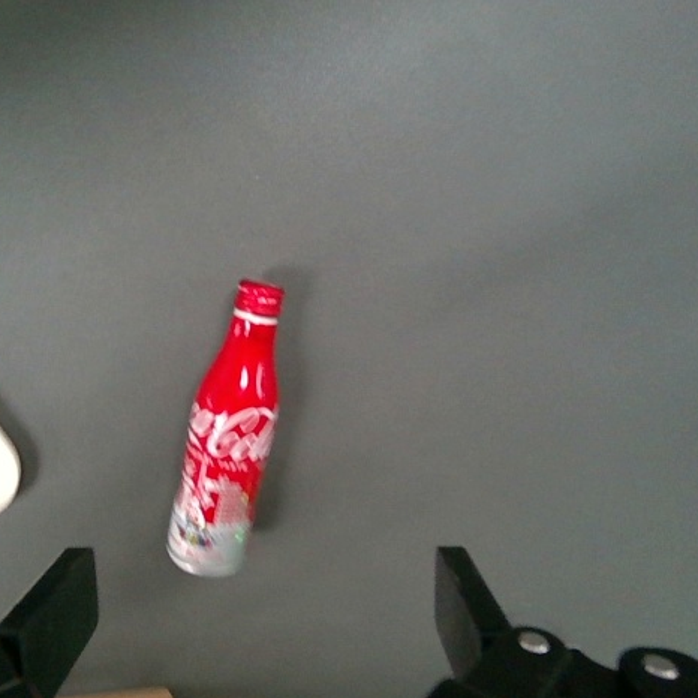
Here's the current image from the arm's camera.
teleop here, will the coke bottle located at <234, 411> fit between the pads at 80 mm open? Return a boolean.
True
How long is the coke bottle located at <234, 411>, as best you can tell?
182 mm.
